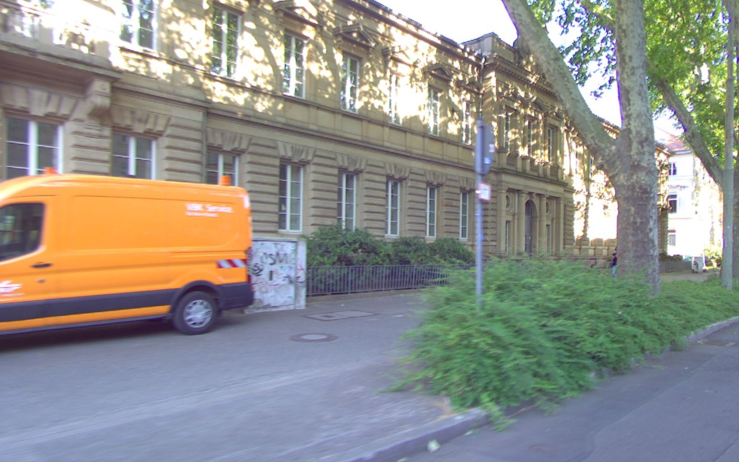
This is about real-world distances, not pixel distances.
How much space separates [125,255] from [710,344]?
943 cm

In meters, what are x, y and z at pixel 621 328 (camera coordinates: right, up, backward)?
(3.32, -1.22, -6.73)

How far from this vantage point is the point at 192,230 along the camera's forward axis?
8572 millimetres

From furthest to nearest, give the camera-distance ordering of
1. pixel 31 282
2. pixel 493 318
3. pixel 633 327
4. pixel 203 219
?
1. pixel 203 219
2. pixel 31 282
3. pixel 633 327
4. pixel 493 318

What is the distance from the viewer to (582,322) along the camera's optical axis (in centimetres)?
636

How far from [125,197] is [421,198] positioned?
1523 centimetres

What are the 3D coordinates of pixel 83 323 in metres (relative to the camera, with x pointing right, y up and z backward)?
(-4.02, -1.25, -7.47)

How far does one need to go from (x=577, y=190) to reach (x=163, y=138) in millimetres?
26593

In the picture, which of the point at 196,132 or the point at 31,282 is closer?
the point at 31,282

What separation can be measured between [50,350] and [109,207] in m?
2.04

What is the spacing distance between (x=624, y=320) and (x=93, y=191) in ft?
25.5

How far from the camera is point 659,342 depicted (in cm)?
738

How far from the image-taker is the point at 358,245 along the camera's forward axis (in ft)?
51.7

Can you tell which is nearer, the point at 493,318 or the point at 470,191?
the point at 493,318

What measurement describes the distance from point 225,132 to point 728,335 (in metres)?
13.3

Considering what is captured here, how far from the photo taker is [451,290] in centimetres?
659

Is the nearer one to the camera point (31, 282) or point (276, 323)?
point (31, 282)

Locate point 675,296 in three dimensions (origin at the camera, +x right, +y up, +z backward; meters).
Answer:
(5.76, -1.18, -9.62)

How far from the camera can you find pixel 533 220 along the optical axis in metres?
28.3

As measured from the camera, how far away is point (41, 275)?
7113 mm

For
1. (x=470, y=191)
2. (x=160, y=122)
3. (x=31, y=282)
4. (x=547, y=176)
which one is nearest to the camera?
(x=31, y=282)

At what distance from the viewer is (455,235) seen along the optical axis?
19.9 m

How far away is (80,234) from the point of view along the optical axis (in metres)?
7.45
